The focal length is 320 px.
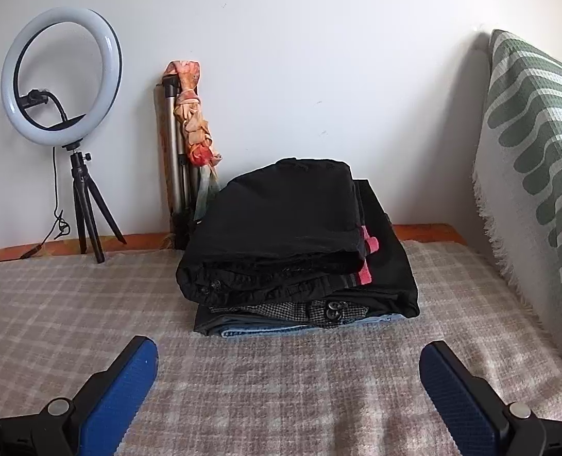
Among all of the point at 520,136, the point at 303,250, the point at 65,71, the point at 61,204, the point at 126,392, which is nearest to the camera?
the point at 126,392

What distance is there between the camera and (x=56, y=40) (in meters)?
0.423

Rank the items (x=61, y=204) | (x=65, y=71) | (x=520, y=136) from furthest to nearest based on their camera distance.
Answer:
(x=61, y=204)
(x=65, y=71)
(x=520, y=136)

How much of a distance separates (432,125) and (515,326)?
14.80 inches

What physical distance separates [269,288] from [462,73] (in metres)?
0.522

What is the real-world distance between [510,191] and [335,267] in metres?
0.359

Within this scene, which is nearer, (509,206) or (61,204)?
(509,206)

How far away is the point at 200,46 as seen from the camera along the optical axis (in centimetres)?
46.2

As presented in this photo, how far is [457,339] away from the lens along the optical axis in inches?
12.28

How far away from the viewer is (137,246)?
57.0 cm

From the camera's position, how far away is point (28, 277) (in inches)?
18.66

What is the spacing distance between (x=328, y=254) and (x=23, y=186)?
0.718 meters

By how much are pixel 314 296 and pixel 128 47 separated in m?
0.522

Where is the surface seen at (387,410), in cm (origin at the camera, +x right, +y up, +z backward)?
(9.7, -16.6, -24.4)

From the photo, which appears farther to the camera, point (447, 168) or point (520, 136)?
point (447, 168)

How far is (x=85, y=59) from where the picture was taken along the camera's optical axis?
1.480 ft

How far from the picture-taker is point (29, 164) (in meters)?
0.539

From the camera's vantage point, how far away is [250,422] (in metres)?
0.245

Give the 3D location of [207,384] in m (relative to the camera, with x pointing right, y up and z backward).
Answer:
(-0.074, -0.156, -0.285)

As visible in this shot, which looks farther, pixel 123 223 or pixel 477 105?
pixel 123 223

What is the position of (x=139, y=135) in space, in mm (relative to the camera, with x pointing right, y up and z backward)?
(-260, 175, -528)

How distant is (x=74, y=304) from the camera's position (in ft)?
1.321

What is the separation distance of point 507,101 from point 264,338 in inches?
20.41
